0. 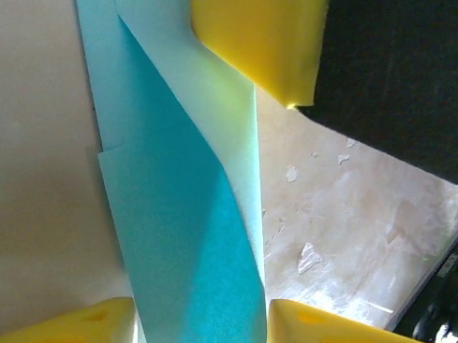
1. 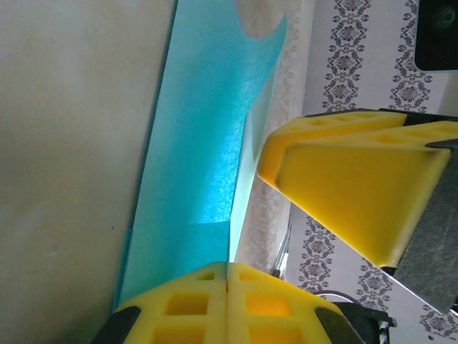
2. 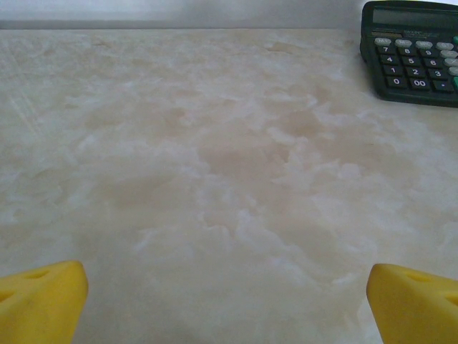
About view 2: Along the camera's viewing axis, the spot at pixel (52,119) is 24.5 cm out.
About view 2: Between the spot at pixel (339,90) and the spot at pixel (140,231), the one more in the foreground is the spot at pixel (140,231).
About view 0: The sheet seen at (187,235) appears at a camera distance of 9.3 cm.
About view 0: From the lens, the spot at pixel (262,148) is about 12.6 cm away.
